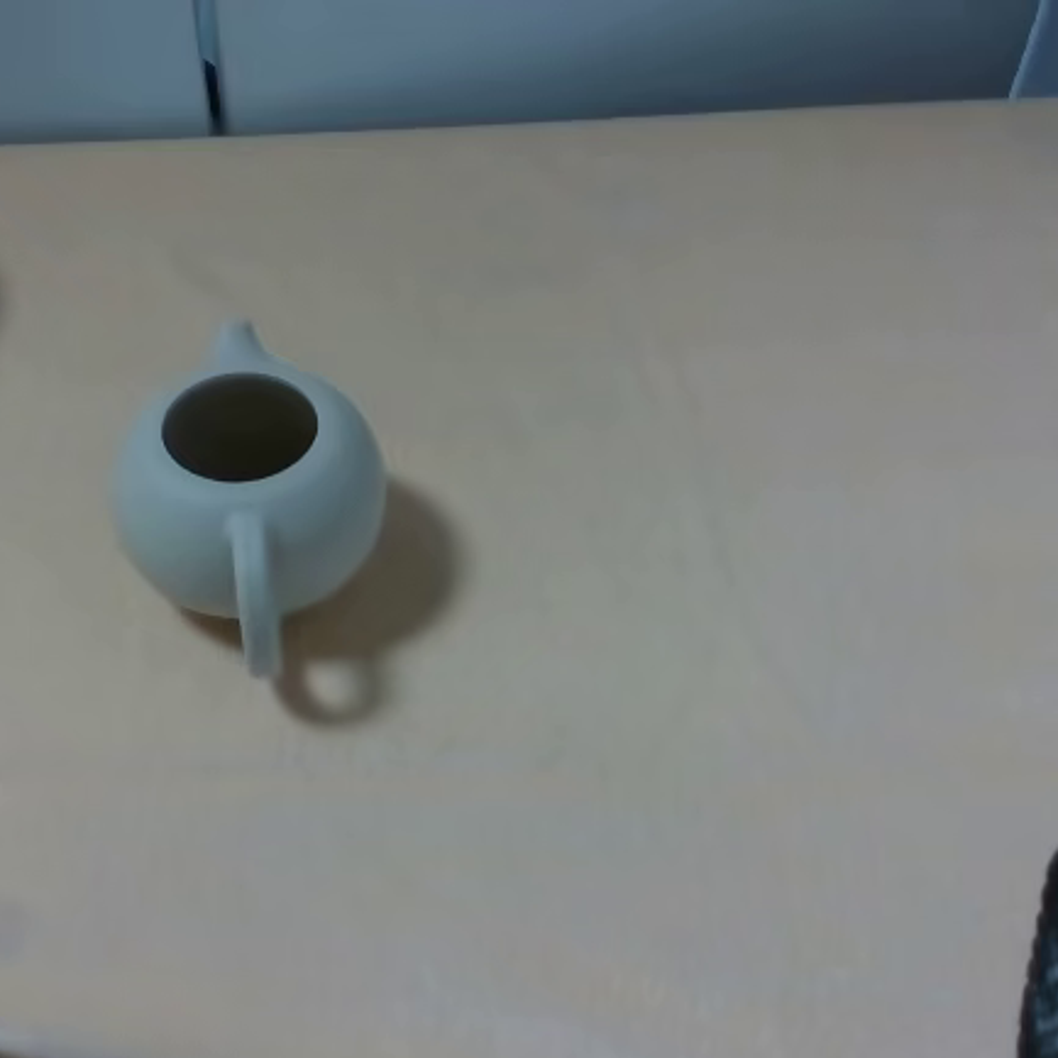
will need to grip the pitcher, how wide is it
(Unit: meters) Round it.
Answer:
0.08
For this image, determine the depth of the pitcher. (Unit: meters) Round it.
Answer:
0.44
